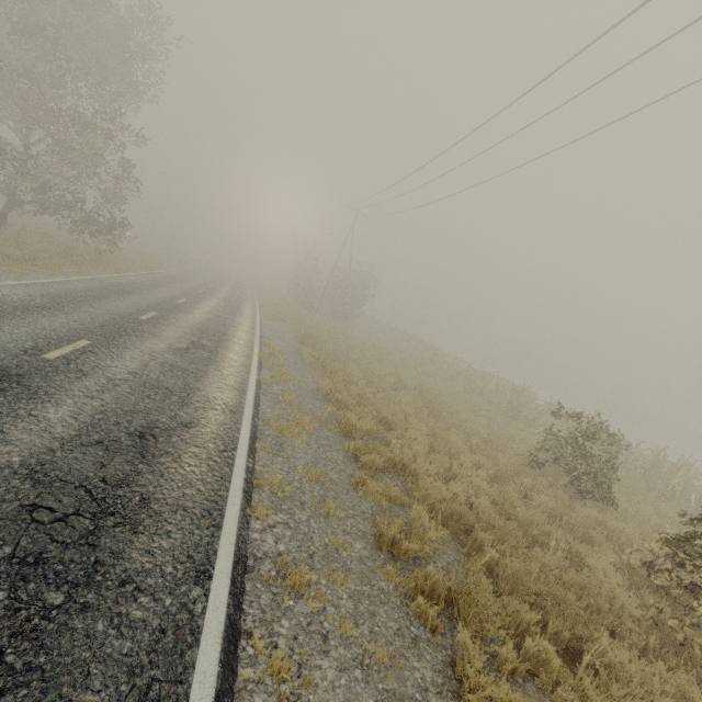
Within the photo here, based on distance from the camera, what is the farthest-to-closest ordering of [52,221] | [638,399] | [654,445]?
[638,399]
[52,221]
[654,445]

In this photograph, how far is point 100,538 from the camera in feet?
10.8

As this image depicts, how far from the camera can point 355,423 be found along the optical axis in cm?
834

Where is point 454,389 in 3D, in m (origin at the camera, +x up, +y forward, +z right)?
(-2.06, 18.53, 5.47)

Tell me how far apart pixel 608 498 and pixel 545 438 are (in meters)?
1.94

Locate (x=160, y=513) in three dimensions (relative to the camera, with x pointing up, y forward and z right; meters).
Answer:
(-1.78, 3.84, -2.08)

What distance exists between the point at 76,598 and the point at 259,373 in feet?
25.4

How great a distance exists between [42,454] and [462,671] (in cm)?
499

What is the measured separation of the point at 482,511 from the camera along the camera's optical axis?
21.0ft

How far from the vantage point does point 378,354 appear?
66.9 feet

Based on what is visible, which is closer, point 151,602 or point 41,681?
point 41,681

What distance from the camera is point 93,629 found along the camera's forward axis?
2.57 m

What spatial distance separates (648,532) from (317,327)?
64.0ft

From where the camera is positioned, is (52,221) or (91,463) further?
(52,221)

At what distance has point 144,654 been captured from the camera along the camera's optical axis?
8.38 feet

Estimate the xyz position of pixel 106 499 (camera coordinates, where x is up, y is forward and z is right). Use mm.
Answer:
(-1582, 3736, -2598)

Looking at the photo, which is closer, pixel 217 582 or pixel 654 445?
pixel 217 582

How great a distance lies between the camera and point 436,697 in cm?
317

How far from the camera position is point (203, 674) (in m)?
2.59

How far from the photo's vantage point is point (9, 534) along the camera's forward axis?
2990mm

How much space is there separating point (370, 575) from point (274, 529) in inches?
51.6

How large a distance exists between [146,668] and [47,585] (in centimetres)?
104

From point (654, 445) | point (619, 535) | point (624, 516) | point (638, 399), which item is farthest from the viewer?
point (638, 399)
